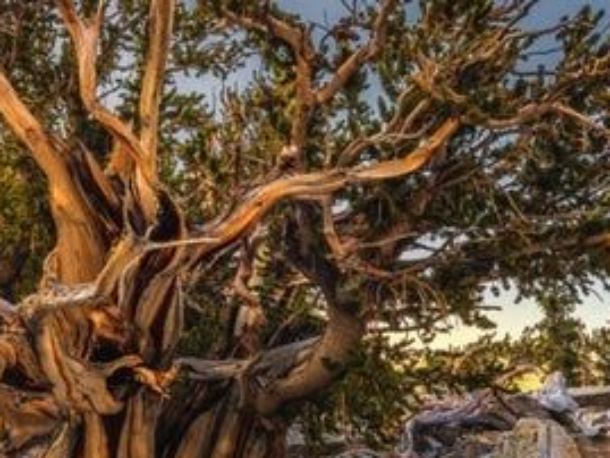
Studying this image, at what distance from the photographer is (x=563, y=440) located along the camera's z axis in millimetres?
8379

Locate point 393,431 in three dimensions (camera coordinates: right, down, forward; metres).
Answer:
(0.77, 1.76, 6.70)

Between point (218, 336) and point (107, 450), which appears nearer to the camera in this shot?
point (107, 450)

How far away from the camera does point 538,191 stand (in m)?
5.67

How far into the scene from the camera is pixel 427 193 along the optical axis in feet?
17.7

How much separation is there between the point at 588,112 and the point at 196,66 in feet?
14.2

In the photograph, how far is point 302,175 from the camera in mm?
4381

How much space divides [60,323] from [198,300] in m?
2.70

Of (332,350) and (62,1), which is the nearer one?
(62,1)

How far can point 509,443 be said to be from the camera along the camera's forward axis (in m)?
8.20

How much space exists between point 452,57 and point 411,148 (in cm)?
75

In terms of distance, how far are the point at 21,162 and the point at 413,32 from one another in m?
4.23

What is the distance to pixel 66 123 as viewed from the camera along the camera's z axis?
24.4ft

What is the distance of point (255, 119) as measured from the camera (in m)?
6.81

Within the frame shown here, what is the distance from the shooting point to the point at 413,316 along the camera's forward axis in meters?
6.07

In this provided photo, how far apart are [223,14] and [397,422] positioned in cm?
375

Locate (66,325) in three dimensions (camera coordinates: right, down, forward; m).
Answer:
(-1.49, 0.59, 4.63)

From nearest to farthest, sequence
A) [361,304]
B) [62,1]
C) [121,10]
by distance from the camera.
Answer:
[62,1], [361,304], [121,10]

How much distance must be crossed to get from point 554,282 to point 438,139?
87.3 inches

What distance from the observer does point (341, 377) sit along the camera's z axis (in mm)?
5650

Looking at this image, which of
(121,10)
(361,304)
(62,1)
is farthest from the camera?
(121,10)

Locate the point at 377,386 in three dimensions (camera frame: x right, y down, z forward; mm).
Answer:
(562, 1218, 5952)
